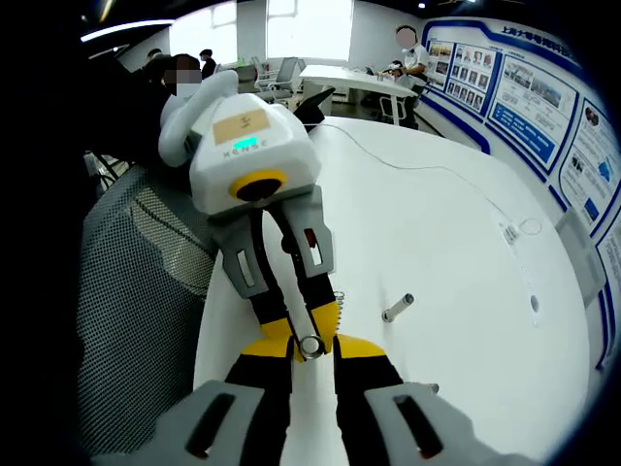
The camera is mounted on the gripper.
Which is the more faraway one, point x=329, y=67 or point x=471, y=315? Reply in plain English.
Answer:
That's point x=329, y=67.
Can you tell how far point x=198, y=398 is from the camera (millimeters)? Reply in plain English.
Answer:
Around 44 millimeters.
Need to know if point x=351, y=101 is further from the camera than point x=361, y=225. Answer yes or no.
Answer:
Yes.
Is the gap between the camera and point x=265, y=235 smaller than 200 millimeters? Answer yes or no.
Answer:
No.
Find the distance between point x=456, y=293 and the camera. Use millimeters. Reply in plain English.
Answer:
It's roughly 242 millimeters from the lens.
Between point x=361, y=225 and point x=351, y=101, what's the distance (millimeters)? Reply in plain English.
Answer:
About 3768 millimeters.
